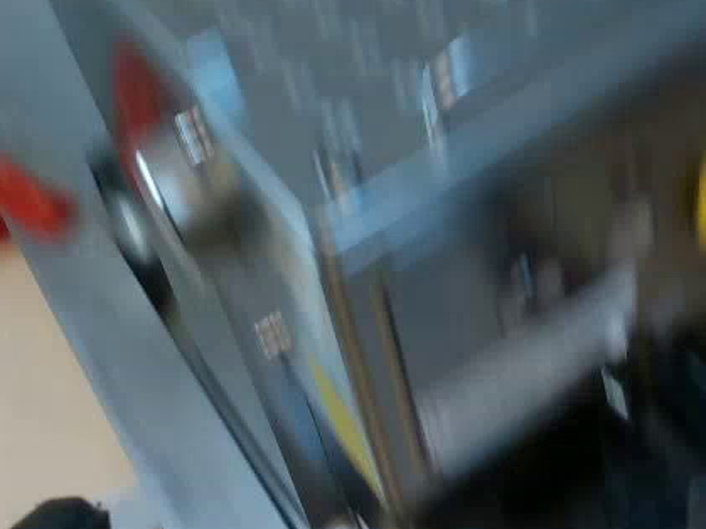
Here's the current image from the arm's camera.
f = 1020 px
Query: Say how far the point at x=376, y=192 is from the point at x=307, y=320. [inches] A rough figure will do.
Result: Roughly 2 inches in a straight line.
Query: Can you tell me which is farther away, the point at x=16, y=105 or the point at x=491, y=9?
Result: The point at x=16, y=105 lies farther out.
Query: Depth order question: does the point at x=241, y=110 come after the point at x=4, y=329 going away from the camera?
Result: no
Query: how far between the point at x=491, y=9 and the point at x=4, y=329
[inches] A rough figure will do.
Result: Around 20 inches, point to point.
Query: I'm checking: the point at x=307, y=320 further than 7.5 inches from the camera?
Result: yes
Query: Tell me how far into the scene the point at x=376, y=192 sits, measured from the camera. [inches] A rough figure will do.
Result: Roughly 8 inches.
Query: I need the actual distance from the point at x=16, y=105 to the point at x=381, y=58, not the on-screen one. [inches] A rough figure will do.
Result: I'd say 23 inches.
